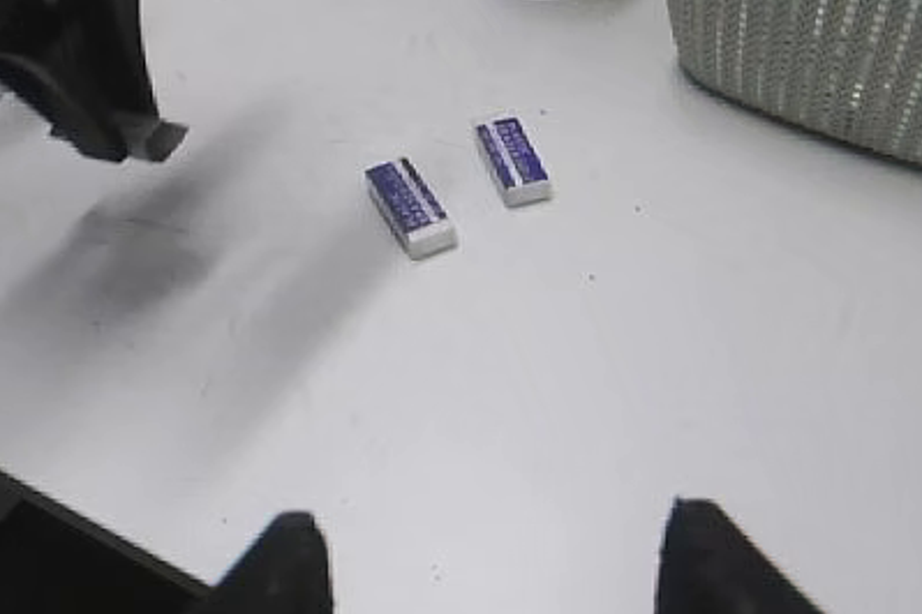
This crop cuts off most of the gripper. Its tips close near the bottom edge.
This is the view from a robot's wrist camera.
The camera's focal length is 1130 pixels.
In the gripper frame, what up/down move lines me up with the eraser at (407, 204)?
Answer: down: 0.06 m
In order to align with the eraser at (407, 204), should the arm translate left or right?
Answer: left
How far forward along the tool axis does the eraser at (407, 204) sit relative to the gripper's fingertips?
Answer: roughly 0.35 m
